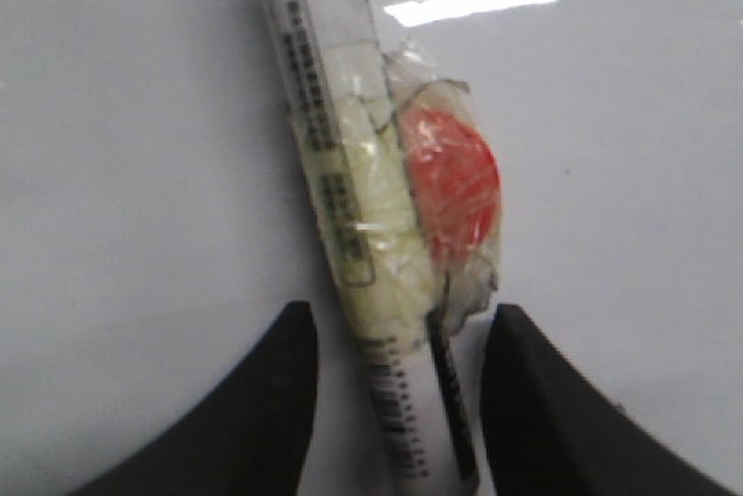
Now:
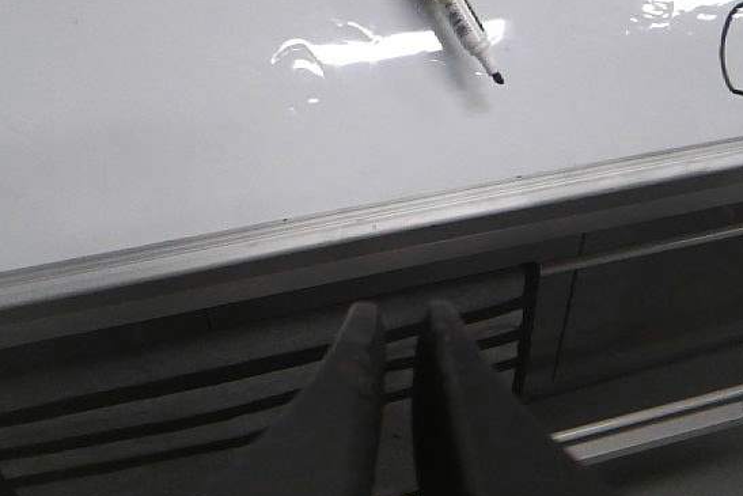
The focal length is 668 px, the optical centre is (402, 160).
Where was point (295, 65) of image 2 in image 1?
out of view
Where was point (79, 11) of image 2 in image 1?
out of view
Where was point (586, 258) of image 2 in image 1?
out of view
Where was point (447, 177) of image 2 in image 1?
out of view
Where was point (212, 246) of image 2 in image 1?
out of view
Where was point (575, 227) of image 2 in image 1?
out of view
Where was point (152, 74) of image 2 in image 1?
out of view
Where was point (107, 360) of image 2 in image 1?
out of view
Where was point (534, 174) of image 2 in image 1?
out of view
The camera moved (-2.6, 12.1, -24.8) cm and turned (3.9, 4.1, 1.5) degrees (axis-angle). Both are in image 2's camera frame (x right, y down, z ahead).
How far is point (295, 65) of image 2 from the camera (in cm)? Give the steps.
In image 1: out of view, so can't triangulate
Depth by eye ~ 35.8 cm
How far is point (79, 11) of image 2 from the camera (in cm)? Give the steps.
In image 1: out of view, so can't triangulate
Depth by eye ~ 33.4 cm
